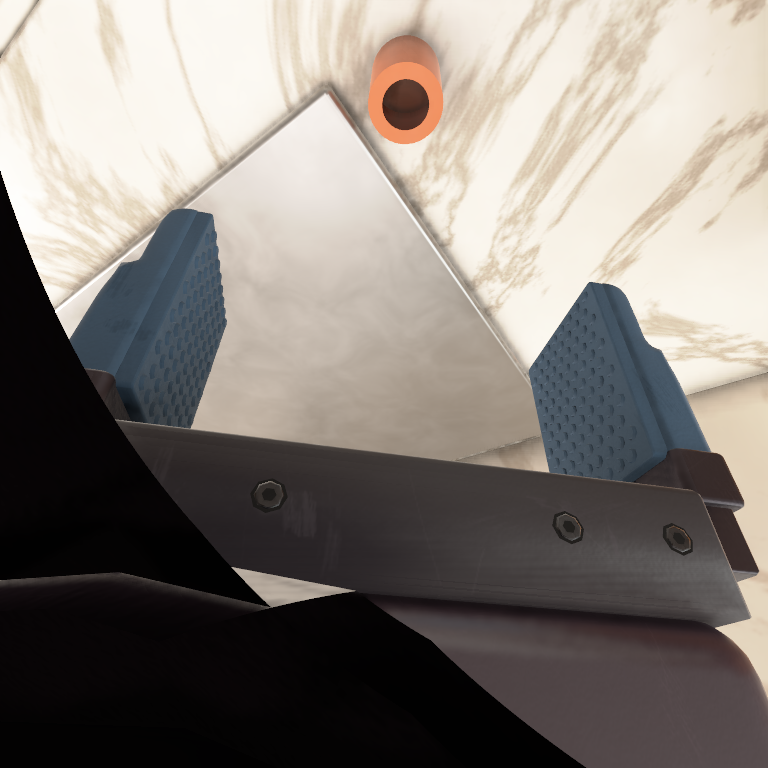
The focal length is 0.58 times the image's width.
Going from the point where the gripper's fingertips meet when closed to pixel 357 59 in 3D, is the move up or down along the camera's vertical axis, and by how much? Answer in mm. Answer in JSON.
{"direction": "up", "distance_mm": 202}

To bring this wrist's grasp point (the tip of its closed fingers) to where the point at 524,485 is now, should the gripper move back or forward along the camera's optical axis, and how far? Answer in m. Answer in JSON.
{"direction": "back", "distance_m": 0.059}

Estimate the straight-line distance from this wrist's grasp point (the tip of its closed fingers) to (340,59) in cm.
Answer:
27.9

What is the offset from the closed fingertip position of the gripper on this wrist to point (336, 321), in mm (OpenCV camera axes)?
(-55, -45, 371)

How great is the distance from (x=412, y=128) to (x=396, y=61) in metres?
0.05

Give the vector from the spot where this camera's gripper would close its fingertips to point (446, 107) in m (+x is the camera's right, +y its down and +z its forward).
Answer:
(0.043, -0.182, 0.212)

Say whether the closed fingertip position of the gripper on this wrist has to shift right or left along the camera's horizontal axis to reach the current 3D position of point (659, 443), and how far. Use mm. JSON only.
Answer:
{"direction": "right", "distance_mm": 51}

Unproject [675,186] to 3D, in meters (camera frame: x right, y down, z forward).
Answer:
(0.242, -0.164, 0.383)

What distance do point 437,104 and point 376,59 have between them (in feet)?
0.19

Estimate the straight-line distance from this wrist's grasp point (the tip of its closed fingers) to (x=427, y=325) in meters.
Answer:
0.38

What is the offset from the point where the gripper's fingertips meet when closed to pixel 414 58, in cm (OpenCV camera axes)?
(1.5, -17.6, 15.2)

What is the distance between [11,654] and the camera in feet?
0.08

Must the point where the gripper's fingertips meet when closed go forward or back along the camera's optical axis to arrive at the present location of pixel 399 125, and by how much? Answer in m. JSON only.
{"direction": "forward", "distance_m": 0.202}

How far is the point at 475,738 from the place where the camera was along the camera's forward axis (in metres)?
0.02

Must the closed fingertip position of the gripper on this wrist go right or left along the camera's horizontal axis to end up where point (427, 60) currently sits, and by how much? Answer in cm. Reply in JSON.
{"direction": "right", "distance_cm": 2.4}

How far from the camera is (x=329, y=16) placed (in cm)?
30.0

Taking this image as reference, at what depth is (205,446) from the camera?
0.07m

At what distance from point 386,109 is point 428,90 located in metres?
0.06

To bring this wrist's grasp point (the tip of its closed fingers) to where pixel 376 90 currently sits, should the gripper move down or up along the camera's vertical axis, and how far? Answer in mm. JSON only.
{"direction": "up", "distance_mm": 161}

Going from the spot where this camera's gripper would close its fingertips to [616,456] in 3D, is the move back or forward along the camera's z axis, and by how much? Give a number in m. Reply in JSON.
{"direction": "back", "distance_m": 0.030}
